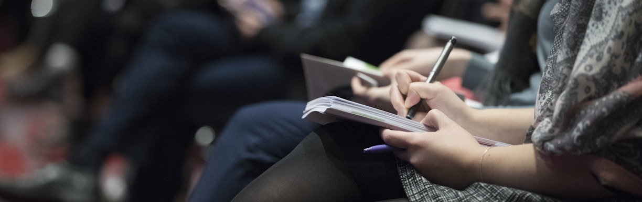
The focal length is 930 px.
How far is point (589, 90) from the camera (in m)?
1.020
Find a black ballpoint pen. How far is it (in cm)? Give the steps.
Pixel: (434, 72)
Endpoints: (408, 118), (453, 36)
Size in the image = sqrt((453 - 408)^2 + (118 - 36)^2) = 94 px
Physical size: about 13.2 cm
Distance from the camera = focal length * physical size / size in the image = 930 * 13.2 / 94 = 130.6 cm
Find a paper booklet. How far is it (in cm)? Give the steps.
Pixel: (366, 115)
Endpoints: (306, 105), (509, 144)
Size in the image = sqrt((509 - 306)^2 + (144 - 105)^2) = 207 px
Physical size: about 25.5 cm
Distance from the camera = focal length * physical size / size in the image = 930 * 25.5 / 207 = 114.6 cm
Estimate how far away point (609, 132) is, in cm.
101.7
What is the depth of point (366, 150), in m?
1.167
